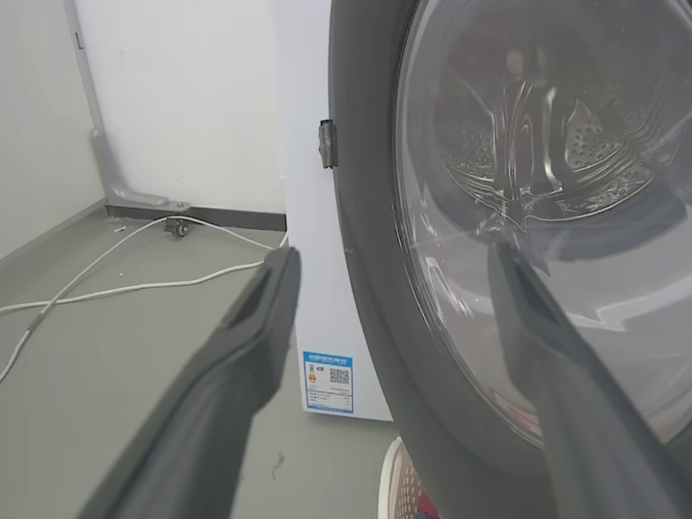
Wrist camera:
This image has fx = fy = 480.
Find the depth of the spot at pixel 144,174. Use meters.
about 1.287 m
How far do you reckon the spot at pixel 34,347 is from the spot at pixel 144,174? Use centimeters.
about 51.3 cm
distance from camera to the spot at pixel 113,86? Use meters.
about 1.178 m
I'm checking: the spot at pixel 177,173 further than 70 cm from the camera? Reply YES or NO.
YES
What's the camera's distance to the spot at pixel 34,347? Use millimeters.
about 942 mm
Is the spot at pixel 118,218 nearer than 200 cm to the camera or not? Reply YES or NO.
YES
